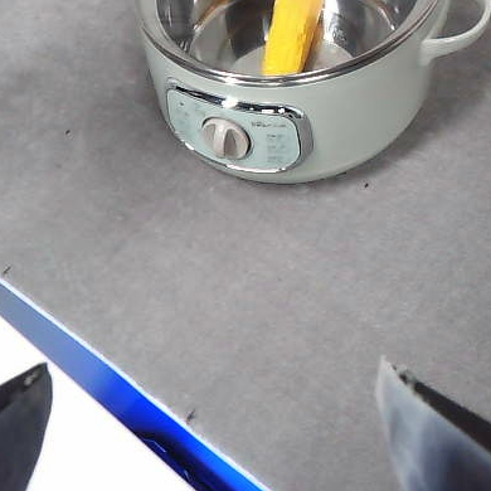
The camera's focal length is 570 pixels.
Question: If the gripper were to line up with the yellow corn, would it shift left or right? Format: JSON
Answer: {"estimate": "right"}

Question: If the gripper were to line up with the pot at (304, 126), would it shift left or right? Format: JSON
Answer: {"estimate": "right"}

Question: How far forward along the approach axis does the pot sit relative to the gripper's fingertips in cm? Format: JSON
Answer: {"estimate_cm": 31.7}

